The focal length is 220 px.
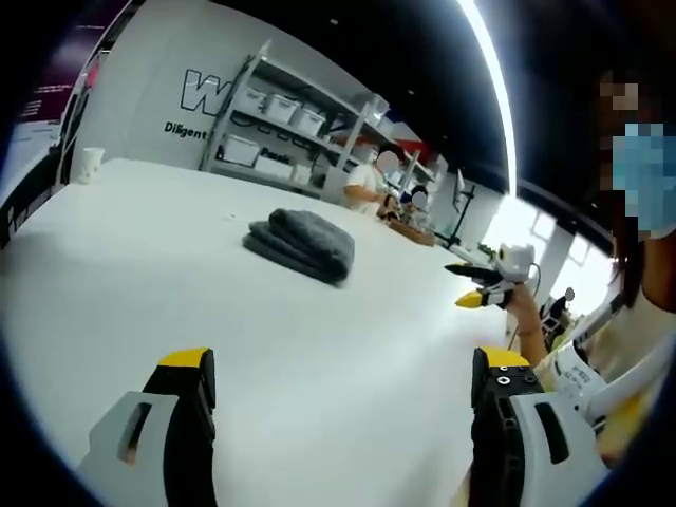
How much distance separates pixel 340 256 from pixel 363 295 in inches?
3.14

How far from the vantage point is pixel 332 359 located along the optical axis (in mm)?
211

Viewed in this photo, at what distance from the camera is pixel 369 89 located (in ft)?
9.910

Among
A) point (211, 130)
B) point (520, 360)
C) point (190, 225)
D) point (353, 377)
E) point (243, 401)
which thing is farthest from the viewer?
point (211, 130)

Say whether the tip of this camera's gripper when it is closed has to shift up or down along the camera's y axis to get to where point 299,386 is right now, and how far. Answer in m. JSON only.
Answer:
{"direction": "down", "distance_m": 0.062}

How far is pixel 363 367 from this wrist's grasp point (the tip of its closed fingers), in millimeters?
119

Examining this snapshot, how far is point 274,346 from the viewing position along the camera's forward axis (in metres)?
0.196

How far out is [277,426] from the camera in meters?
0.120

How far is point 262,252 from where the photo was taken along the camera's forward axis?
14.29 inches

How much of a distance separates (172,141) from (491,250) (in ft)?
16.225

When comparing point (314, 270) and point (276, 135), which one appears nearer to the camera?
point (314, 270)

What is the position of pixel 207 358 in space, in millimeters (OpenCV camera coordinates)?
(-70, 54, 92)

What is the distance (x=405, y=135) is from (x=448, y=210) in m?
2.275

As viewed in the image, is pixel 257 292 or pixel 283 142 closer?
pixel 257 292

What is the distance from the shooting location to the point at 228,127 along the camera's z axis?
2.055 meters

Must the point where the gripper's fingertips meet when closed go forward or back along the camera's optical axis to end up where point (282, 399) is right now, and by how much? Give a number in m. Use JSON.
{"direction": "forward", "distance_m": 0.020}

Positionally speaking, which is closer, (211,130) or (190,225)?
(190,225)

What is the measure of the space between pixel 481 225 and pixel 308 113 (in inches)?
196.48

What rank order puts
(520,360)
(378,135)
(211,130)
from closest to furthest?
(520,360)
(211,130)
(378,135)

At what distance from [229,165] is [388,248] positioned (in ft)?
6.155

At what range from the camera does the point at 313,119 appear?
82.98 inches

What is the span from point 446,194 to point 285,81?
16.088ft

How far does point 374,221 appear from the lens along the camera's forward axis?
1526mm

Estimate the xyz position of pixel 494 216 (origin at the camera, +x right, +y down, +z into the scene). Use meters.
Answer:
(3.943, -0.980, 4.758)

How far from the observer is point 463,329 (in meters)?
0.406

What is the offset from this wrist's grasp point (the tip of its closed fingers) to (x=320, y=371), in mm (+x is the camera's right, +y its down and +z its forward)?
(-18, 60, 66)

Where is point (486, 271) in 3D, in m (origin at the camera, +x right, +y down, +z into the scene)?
(0.310, 0.039, 0.409)
